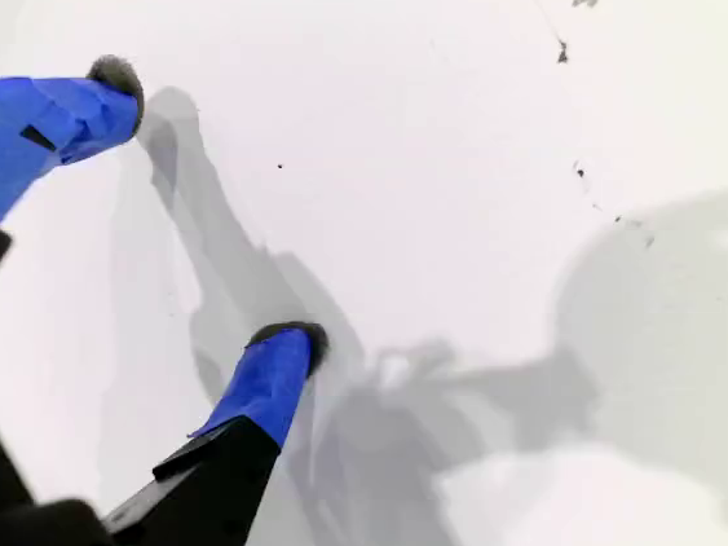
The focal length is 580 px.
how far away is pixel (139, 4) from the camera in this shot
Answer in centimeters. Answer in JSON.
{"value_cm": 12.8}

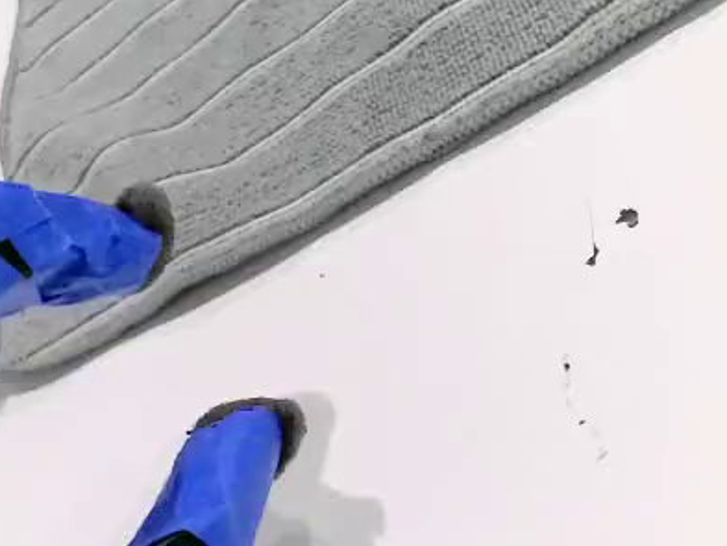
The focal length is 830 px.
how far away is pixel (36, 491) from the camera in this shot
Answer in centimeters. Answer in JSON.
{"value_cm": 17.7}

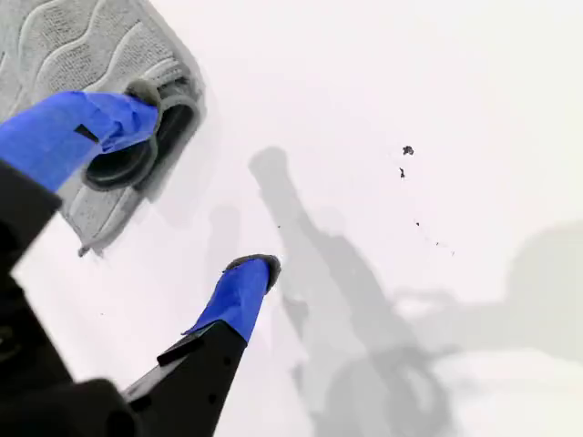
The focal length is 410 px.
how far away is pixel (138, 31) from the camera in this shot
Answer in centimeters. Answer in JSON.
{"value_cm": 19.1}

